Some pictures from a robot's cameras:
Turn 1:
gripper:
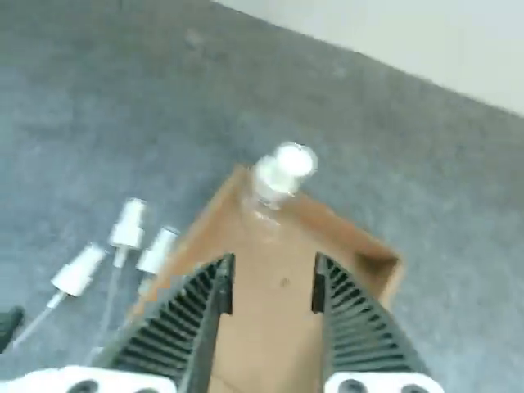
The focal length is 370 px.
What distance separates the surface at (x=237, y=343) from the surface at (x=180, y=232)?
10.5 centimeters
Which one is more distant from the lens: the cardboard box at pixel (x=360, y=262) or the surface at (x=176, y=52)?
the surface at (x=176, y=52)
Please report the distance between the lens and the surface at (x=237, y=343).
29.5 centimeters
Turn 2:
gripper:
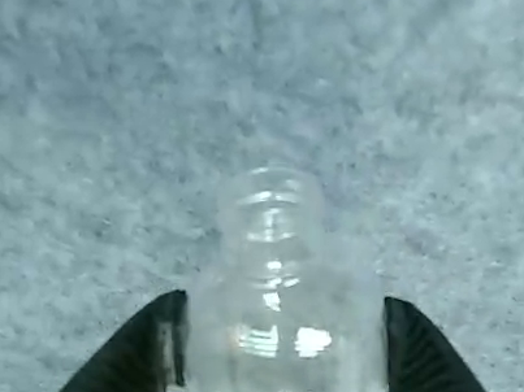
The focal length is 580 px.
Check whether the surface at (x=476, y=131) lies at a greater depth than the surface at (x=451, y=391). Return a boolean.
true
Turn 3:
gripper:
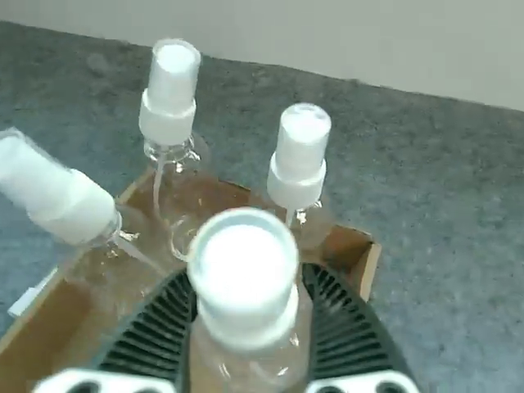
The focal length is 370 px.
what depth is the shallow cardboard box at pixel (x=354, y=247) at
22.3 centimeters
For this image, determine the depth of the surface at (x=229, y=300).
8.6 centimeters
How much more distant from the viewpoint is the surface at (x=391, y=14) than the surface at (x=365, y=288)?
11.4 centimeters
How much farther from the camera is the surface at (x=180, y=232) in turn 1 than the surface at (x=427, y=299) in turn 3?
8.7 centimeters
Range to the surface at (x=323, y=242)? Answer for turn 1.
32.3 centimeters
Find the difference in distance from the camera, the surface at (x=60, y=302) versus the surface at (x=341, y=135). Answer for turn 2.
3.7 centimeters
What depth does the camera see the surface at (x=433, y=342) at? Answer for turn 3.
22.0 centimeters
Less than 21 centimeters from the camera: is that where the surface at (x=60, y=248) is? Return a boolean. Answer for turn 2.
true
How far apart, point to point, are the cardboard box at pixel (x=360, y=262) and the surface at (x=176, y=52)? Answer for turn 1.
27.6 centimeters
